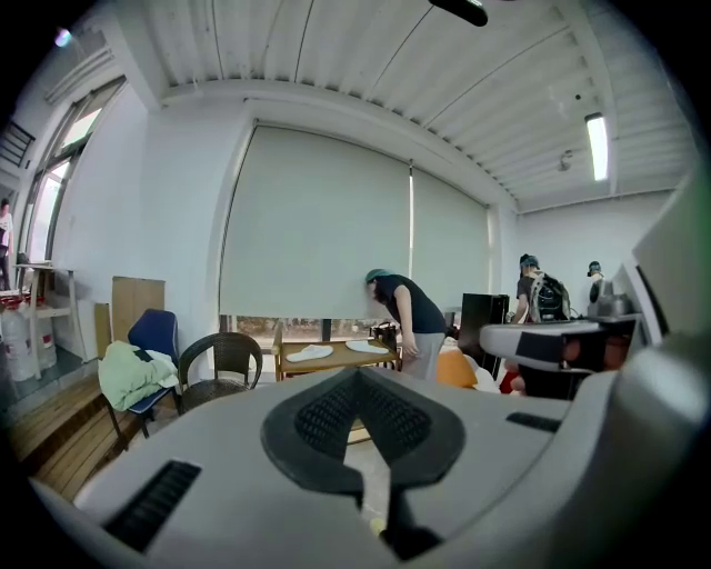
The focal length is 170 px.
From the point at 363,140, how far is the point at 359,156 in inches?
8.35

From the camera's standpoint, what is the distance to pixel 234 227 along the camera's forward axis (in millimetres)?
1169

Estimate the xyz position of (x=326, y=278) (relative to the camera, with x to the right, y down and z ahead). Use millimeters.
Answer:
(-249, -49, 1444)

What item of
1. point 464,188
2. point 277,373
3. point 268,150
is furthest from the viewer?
point 464,188

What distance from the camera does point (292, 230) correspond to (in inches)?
52.58

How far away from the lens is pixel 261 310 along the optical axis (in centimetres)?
126.5

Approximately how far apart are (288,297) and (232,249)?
0.608 m

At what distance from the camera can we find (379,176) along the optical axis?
1.607 meters

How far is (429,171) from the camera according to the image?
1851 mm

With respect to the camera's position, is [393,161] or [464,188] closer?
[393,161]

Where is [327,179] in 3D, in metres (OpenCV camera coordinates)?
(-0.259, -0.986, 1.422)

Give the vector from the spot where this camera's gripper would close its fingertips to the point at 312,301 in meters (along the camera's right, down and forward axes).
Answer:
(-0.368, 0.100, 1.300)

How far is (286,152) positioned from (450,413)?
190.2 cm

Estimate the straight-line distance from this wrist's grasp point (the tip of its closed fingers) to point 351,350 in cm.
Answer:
96.0

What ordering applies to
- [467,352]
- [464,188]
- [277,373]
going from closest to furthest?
[277,373], [467,352], [464,188]

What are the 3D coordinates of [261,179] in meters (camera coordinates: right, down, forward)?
(-0.815, -0.918, 1.222)

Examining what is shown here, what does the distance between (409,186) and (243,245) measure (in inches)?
71.90

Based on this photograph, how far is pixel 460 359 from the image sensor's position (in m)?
1.385

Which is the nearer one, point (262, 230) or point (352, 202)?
point (262, 230)

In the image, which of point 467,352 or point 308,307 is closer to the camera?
point 308,307

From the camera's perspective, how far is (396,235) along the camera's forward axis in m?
1.683

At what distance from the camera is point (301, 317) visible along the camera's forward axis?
4.533 ft

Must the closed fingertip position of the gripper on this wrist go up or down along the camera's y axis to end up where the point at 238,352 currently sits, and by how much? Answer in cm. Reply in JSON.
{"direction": "down", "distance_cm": 42.2}

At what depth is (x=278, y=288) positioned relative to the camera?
1309 mm

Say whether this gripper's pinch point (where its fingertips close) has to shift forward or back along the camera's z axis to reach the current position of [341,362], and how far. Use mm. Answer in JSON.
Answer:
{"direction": "forward", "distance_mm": 733}

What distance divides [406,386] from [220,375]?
1438 mm

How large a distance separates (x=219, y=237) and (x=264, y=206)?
1.481 feet
